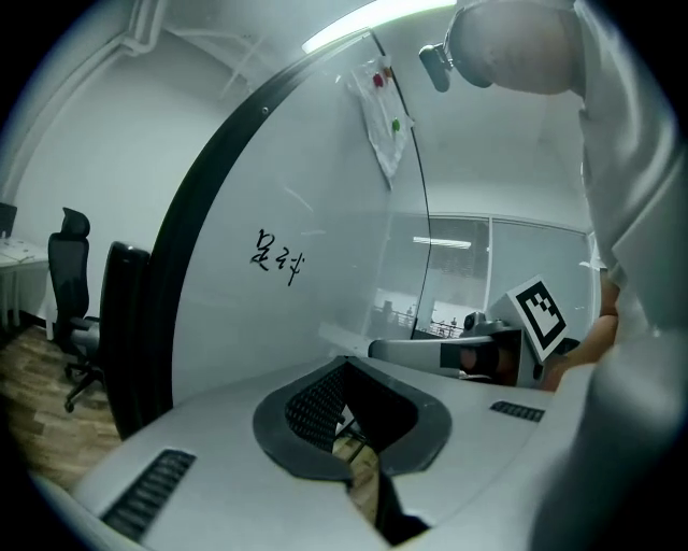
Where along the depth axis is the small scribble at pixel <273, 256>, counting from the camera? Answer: I'd say 11 cm.
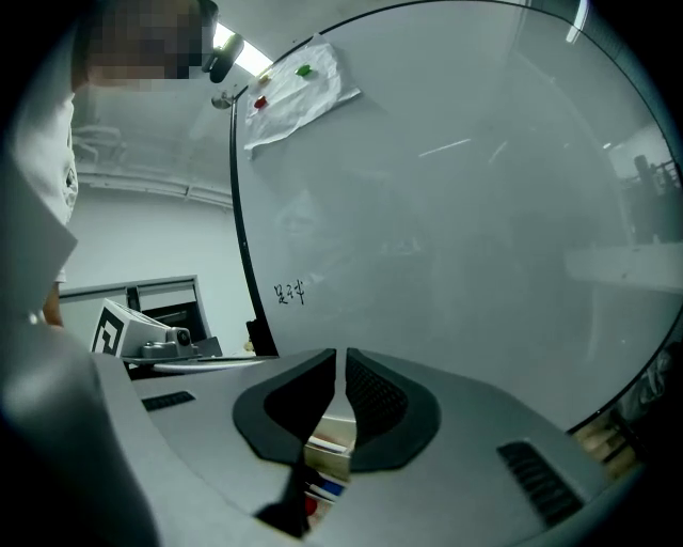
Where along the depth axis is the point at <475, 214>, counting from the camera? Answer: I'd say 11 cm.
